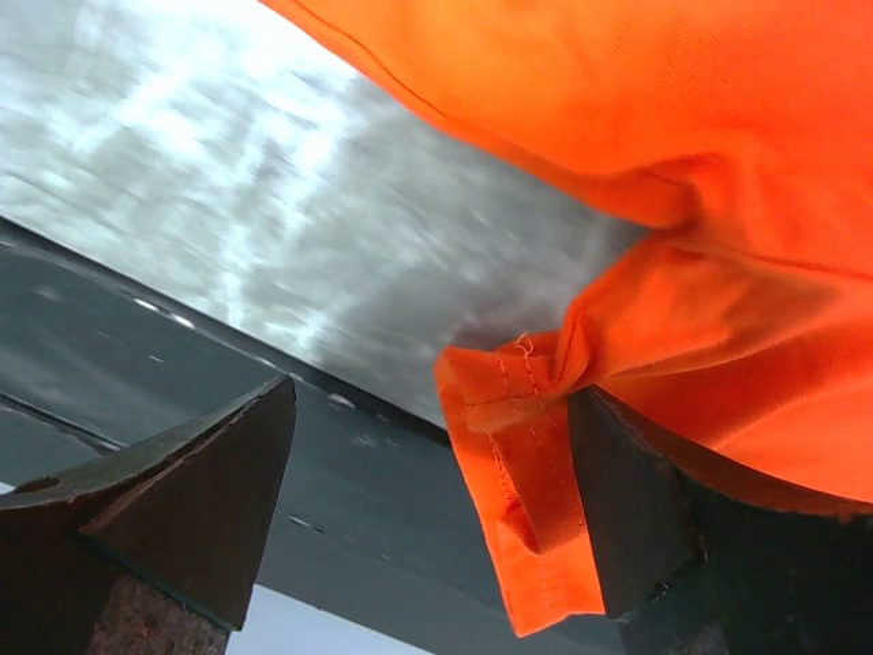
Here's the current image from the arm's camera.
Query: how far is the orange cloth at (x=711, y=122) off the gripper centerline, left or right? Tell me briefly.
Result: 5.8 cm right, roughly.
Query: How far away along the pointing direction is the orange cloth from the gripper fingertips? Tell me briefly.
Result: Around 1.9 cm to go.
